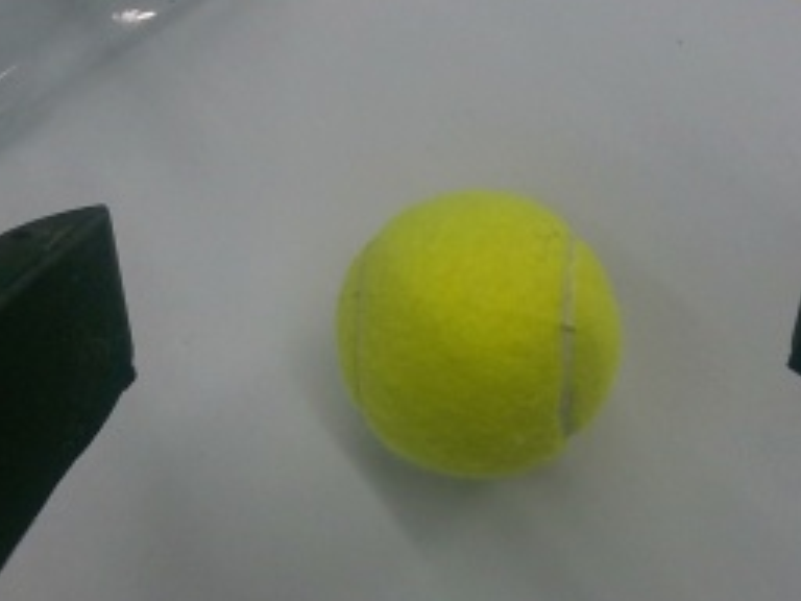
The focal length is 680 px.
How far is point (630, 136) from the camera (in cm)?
23.1
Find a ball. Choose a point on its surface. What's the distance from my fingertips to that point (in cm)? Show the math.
Where the fingertips would meet: pixel (465, 280), depth ≈ 11.2 cm
Ball: pixel (477, 330), depth ≈ 13.4 cm
Ahead = object depth − fingertip depth = 13.4 − 11.2 = 2.2 cm
Right of the fingertips ≈ 0.4 cm
Down from the fingertips ≈ 1.1 cm
Total distance = √(ahead² + right² + down²) = √(2.2² + 0.4² + 1.1²) = 2.5 cm
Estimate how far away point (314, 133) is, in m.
0.240
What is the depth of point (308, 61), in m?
0.257
